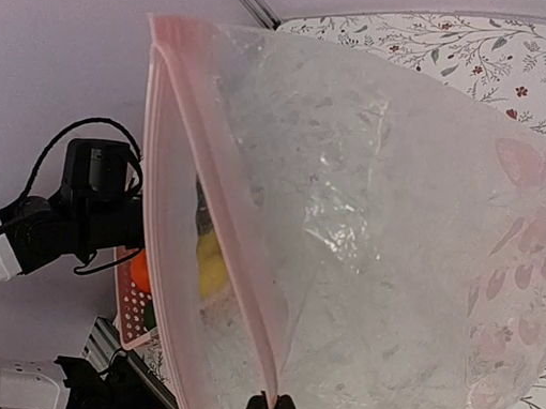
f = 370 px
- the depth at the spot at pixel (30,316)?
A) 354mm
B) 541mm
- B
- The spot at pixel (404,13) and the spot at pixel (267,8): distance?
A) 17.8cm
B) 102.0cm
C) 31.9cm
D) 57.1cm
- C
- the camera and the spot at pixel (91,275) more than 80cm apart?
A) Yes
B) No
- B
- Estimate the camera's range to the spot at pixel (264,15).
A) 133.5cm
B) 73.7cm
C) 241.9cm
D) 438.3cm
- B
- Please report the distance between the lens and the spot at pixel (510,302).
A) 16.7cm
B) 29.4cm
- B
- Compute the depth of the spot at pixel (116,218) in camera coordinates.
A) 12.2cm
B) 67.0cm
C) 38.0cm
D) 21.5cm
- C
